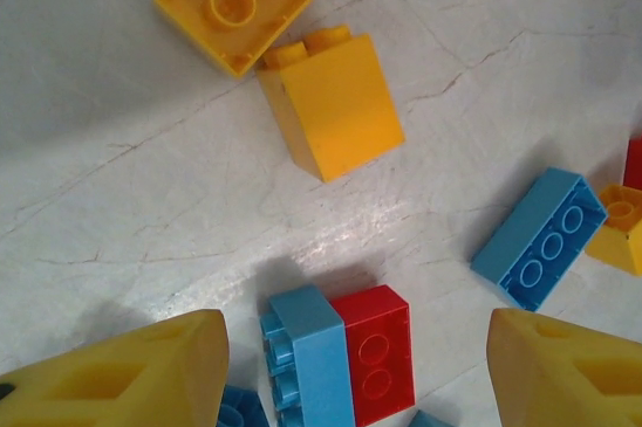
Along the tool axis, the blue lego at [532, 249] sits beyond the tool tip by 10 centimeters.
The gap from the gripper tips to the red lego at [374, 314] is around 9 centimeters.
To be in line with the blue lego at [532, 249], the fingertips should slide 8 centimeters right.
